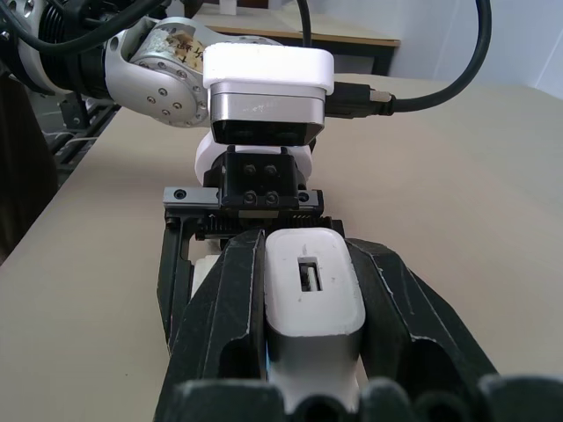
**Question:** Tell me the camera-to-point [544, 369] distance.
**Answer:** 179 mm

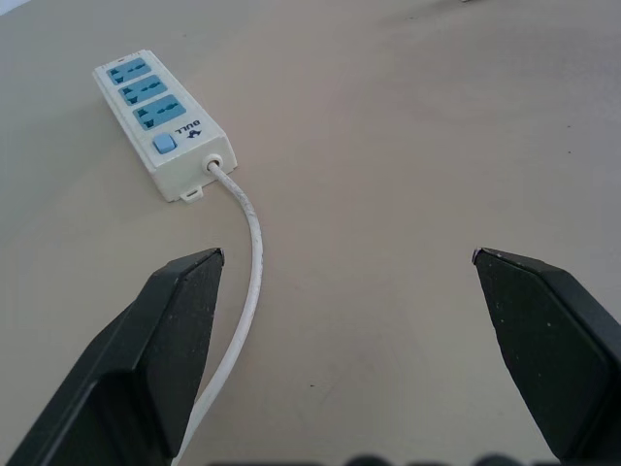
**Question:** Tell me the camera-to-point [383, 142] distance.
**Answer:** 275 mm

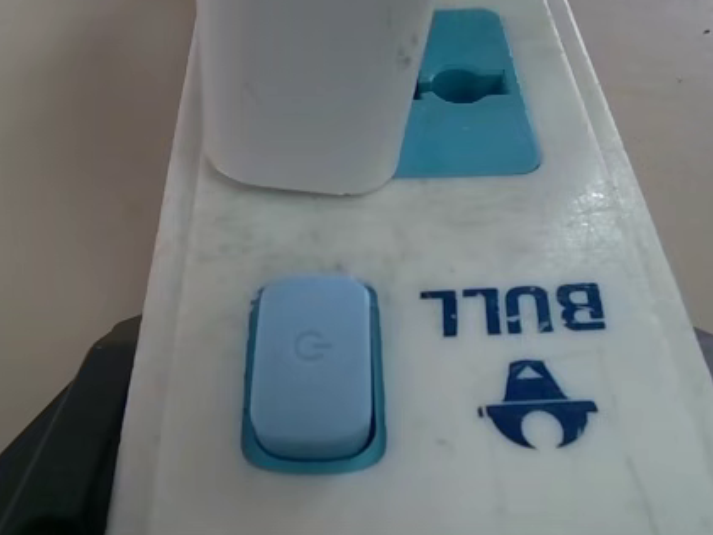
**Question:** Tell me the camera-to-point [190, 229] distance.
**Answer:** 78 mm

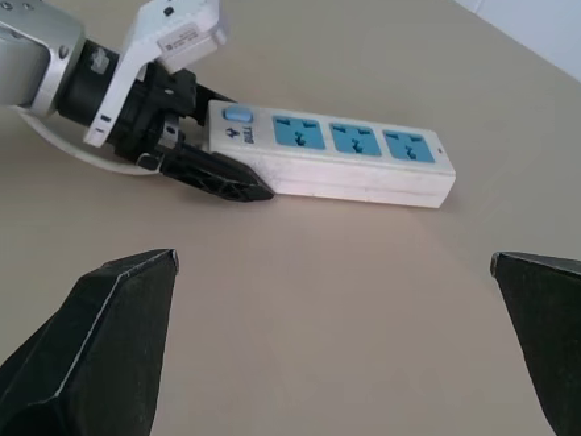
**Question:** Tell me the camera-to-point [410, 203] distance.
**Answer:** 383 mm

